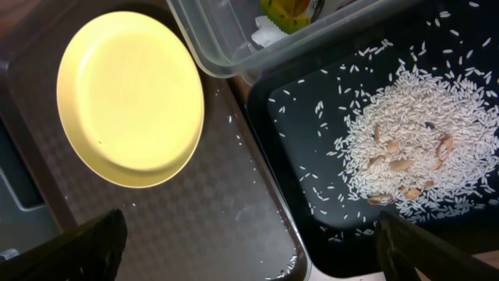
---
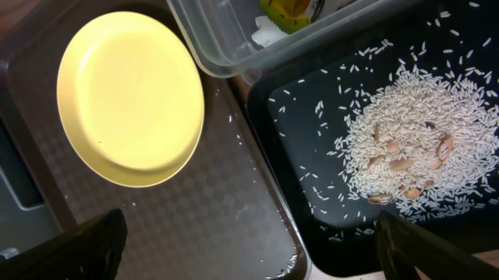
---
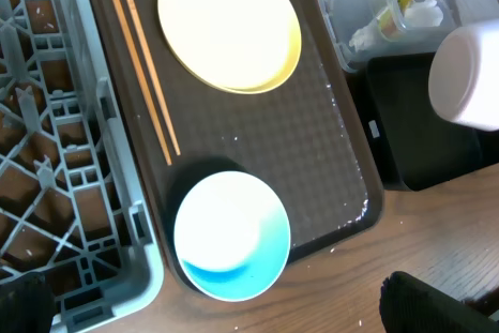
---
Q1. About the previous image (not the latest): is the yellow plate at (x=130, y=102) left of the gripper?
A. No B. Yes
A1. B. Yes

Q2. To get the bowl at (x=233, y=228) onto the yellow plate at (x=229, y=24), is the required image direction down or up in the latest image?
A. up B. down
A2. A. up

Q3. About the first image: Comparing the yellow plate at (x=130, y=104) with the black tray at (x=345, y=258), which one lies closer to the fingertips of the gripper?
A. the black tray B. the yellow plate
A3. A. the black tray

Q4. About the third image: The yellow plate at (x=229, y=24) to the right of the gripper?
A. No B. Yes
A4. B. Yes

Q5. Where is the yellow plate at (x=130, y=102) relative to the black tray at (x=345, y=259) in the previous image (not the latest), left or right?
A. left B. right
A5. A. left

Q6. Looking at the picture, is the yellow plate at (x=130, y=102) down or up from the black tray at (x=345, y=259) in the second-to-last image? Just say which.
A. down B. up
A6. B. up

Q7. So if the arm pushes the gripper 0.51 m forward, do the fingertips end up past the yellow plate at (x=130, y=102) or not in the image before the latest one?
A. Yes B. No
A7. A. Yes

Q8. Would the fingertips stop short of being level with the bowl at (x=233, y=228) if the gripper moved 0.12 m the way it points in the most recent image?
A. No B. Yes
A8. B. Yes

